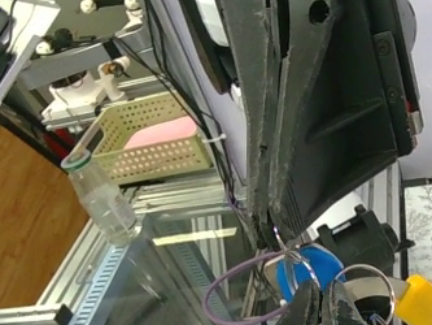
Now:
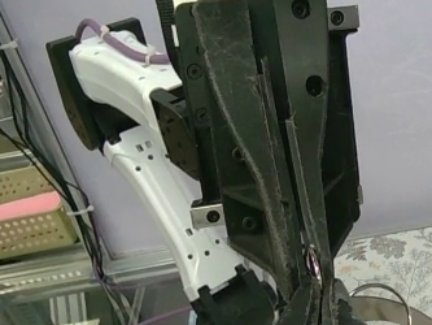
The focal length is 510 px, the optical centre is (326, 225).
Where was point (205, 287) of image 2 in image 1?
[324, 227]
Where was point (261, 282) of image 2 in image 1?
[381, 224]
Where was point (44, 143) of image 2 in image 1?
[180, 72]
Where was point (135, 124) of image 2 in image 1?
hidden
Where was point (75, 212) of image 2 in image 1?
[209, 140]
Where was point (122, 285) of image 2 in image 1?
hidden
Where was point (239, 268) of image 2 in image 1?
[359, 208]
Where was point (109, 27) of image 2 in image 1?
out of view
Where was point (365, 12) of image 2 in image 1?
out of view
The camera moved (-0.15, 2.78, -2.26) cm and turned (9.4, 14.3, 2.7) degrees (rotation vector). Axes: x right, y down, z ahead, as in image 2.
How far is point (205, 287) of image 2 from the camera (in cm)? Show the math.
In image 1: (324, 227)
Lens distortion: small
Corrected for the turn = (324, 227) rotated by (-9.4, -14.3, -2.7) degrees = (195, 317)
Disparity in y = 317 - 287 = 30 px
Pixels from centre = 317 - 225 = 92 px
Depth = (focal length · move down - pixels from centre · move ahead) / disparity = (510 · 2.78 - 92 · (-2.26)) / 30 = (1417.8 - (-207.92)) / 30 = 1625.72 / 30 = 54.2 cm
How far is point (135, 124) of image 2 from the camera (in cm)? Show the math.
In image 1: hidden, so can't triangulate
Depth ≈ 53.9 cm
